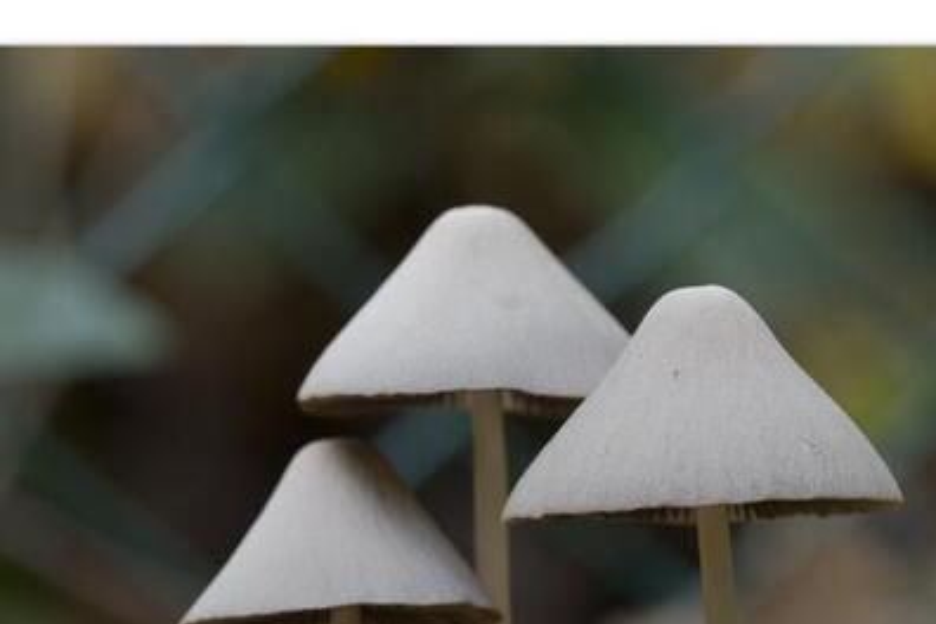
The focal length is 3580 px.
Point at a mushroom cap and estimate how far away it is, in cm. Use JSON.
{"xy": [705, 429], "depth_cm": 25.8}
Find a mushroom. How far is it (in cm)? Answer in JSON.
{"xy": [483, 362], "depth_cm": 27.3}
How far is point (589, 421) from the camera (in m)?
0.260
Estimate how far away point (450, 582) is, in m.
0.271
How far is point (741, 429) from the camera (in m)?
0.259
